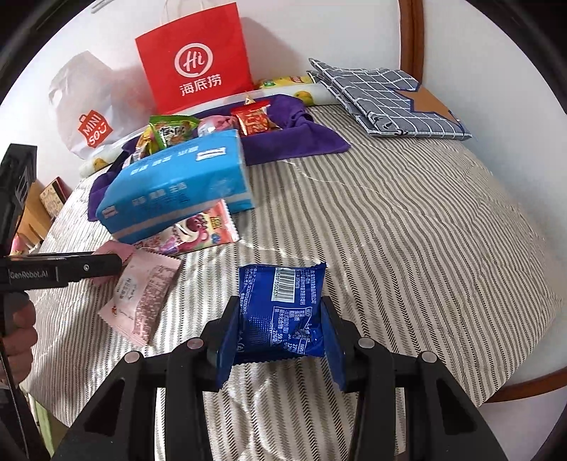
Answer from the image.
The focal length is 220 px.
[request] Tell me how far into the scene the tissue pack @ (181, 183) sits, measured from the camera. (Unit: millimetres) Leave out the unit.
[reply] 163
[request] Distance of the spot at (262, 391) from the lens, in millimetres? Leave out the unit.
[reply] 111
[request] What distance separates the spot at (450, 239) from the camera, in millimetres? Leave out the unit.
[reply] 157
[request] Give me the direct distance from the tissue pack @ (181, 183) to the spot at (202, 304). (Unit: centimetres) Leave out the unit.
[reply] 9.8
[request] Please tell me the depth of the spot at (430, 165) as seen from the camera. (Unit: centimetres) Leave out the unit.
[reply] 22.9
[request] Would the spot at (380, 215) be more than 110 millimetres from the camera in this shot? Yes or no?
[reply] Yes
